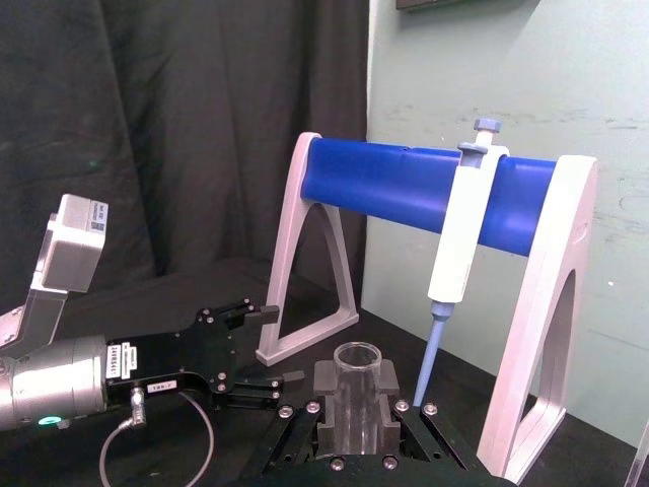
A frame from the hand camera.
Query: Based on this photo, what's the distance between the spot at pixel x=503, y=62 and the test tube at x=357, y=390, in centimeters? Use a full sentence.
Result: In the real scene, the spot at pixel x=503, y=62 and the test tube at x=357, y=390 are separated by 69.4cm, point to point.
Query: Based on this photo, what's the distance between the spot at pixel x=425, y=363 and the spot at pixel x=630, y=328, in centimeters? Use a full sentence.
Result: In the real scene, the spot at pixel x=425, y=363 and the spot at pixel x=630, y=328 are separated by 50.0cm, point to point.
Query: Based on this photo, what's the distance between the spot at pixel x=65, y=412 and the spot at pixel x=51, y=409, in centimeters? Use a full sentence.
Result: In the real scene, the spot at pixel x=65, y=412 and the spot at pixel x=51, y=409 are separated by 1.0cm, point to point.
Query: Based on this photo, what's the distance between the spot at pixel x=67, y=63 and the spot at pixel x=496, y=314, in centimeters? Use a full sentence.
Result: In the real scene, the spot at pixel x=67, y=63 and the spot at pixel x=496, y=314 are separated by 84.2cm, point to point.
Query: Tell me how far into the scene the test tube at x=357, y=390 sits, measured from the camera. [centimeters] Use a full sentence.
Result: The test tube at x=357, y=390 has a depth from the camera of 14.1cm.
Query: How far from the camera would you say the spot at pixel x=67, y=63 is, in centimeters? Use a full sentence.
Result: The distance from the camera to the spot at pixel x=67, y=63 is 55.2cm.
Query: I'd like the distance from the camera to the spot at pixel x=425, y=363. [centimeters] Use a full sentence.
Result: The depth of the spot at pixel x=425, y=363 is 32.7cm.
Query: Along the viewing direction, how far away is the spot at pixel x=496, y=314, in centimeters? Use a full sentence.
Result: The spot at pixel x=496, y=314 appears at a camera distance of 79.7cm.
